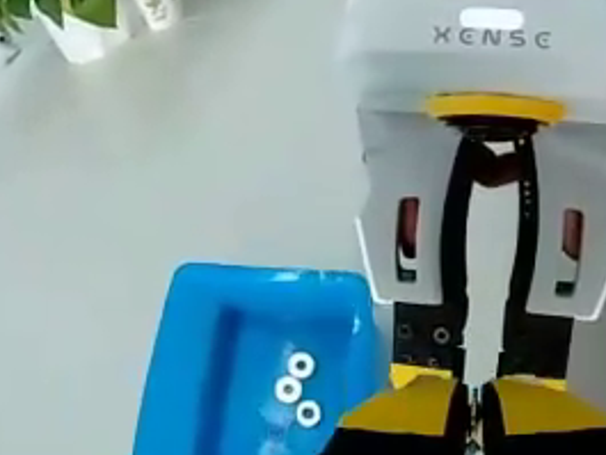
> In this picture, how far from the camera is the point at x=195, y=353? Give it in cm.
29.3cm
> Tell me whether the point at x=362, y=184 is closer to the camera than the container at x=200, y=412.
No
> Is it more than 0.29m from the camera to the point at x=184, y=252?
Yes
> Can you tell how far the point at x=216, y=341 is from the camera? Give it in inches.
12.2in
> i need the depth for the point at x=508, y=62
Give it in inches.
2.7in
